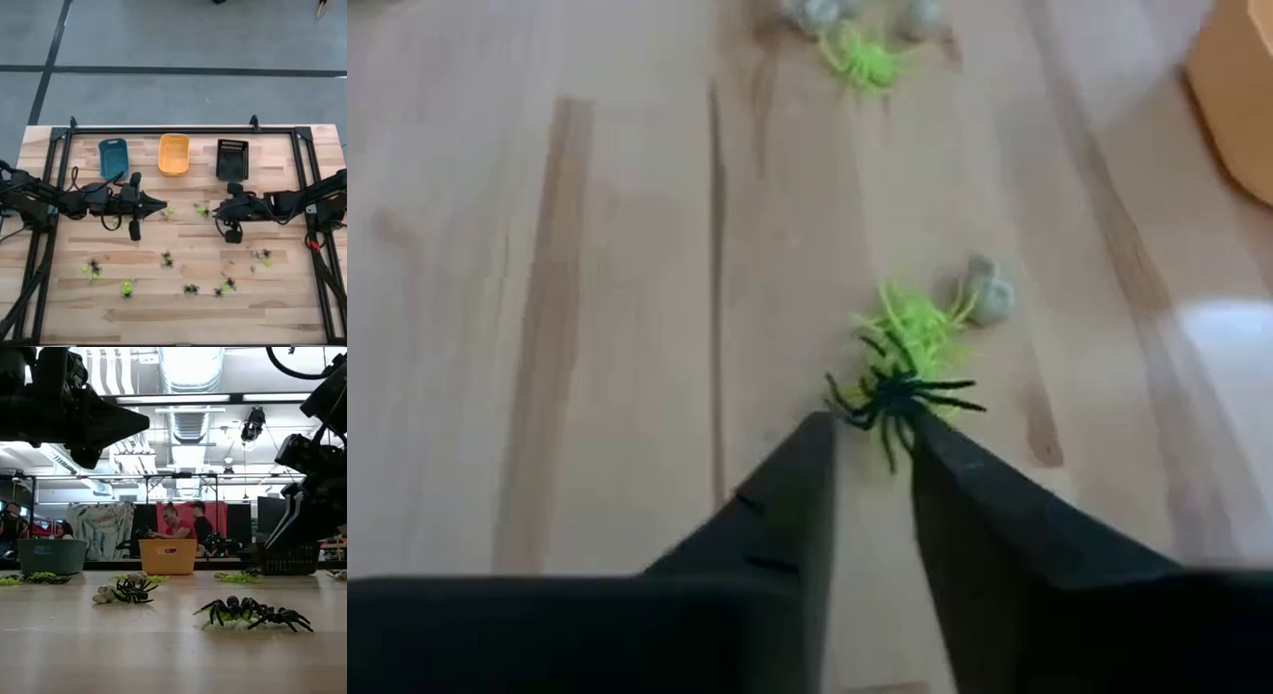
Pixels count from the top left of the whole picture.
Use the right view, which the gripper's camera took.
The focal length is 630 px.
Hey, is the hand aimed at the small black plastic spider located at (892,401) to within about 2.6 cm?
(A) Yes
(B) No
A
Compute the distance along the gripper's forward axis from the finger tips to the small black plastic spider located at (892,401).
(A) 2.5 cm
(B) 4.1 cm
B
